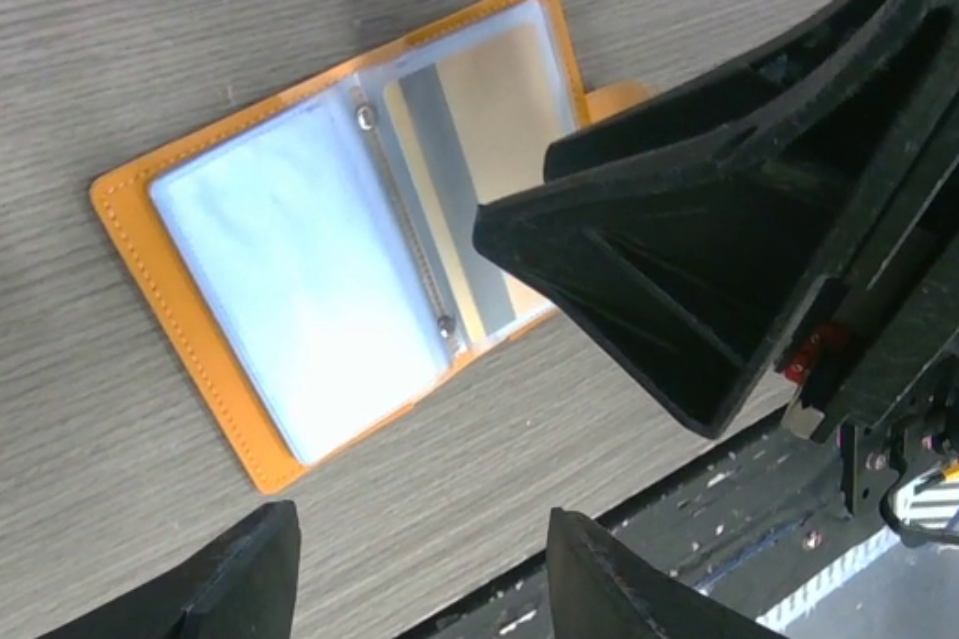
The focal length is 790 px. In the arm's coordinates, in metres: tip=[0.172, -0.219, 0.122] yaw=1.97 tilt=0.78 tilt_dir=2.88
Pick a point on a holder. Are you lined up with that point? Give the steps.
Holder: at (191, 350)
Spot straight below the gripper: (237, 401)
Gap right in the image ≈ -0.013 m
Gap up in the image ≈ 0.016 m
Image right, in the arm's axes = (cos(yaw), sin(yaw)) = (cos(1.97), sin(1.97)) = (-0.389, 0.921)
Image up, in the arm's axes = (-sin(yaw), cos(yaw)) = (-0.921, -0.389)
Move = gap right × image right + gap up × image up = -0.013 × (-0.389, 0.921) + 0.016 × (-0.921, -0.389) = (-0.010, -0.018) m
New position = tip + move = (0.172, -0.219) + (-0.010, -0.018) = (0.162, -0.237) m
Distance to move = √((-0.010)² + (-0.018)²) = 0.021 m
Lined up (within 0.02 m)? 0.021 ≥ 0.02, so no
